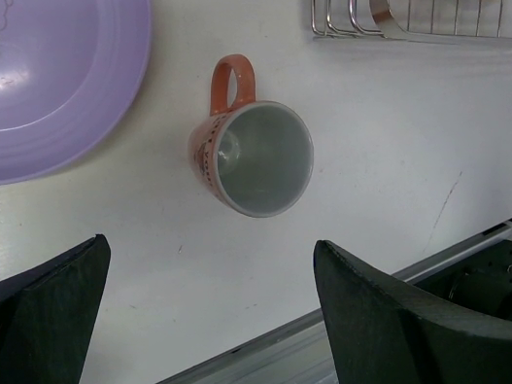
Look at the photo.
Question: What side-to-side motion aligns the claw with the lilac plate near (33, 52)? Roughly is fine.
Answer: left by 11 centimeters

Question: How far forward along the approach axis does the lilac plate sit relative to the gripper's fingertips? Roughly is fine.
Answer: 14 centimeters

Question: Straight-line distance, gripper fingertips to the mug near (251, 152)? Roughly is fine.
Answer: 16 centimeters

